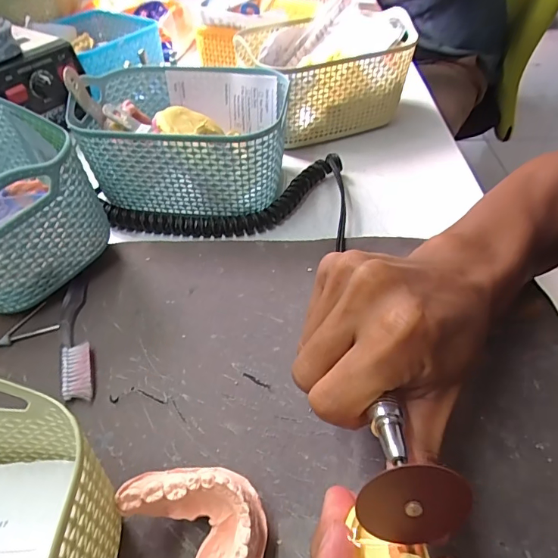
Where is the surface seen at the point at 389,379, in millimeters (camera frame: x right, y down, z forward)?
(41, 38, 164)

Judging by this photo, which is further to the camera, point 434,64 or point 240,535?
point 434,64

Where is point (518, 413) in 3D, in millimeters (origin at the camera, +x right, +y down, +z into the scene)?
(134, 76, 246)

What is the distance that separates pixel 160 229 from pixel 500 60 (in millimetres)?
1162

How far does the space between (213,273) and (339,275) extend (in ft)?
0.488

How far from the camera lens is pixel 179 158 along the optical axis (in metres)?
0.318

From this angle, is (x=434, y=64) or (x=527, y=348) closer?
(x=527, y=348)

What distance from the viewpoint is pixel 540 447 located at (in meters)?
0.232

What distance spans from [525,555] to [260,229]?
26.4cm

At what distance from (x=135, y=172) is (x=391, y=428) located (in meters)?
0.270

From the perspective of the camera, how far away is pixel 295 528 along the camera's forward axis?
205mm

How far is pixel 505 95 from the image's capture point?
3.947 ft

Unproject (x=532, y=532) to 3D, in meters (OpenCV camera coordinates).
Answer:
(0.119, 0.120, 0.205)

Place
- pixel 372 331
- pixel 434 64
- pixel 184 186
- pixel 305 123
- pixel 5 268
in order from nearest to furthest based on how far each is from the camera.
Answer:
pixel 372 331 < pixel 5 268 < pixel 184 186 < pixel 305 123 < pixel 434 64

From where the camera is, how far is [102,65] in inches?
19.32

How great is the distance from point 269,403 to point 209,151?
0.595ft

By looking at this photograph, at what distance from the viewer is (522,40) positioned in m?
1.127

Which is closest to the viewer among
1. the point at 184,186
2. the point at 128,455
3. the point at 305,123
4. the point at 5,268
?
the point at 128,455

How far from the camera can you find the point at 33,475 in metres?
0.191

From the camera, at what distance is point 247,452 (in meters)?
0.230

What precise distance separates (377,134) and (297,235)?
18.8 cm

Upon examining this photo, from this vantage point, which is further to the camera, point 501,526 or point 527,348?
point 527,348

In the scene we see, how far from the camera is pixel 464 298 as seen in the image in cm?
19.9
